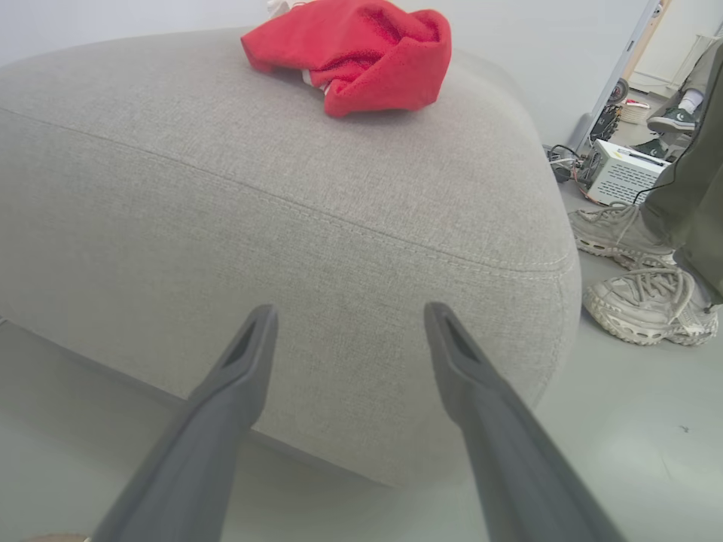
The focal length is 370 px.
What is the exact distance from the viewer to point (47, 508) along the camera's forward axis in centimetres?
34.1

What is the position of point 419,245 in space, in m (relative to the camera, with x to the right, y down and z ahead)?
(0.037, -0.016, 0.233)

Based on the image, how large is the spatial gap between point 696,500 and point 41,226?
2.666ft

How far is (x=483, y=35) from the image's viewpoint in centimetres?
129.7

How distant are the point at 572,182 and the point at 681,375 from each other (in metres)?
0.88

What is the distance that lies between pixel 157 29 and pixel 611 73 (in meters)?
1.42

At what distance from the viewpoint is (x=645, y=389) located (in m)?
0.61

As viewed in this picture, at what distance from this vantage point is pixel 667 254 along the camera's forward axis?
86.3 cm

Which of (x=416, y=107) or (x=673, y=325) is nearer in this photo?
(x=416, y=107)

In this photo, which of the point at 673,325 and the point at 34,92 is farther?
the point at 673,325

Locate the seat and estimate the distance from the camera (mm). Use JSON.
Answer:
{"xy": [252, 187], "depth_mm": 243}

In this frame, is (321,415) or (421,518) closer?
(321,415)

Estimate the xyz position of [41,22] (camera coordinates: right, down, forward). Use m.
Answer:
(-0.416, -0.326, 0.457)

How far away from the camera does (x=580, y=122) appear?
1.39m

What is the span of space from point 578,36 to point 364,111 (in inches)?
53.83

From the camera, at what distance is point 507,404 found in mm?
73

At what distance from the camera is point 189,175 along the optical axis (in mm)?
246

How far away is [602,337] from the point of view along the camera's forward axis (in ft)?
2.30
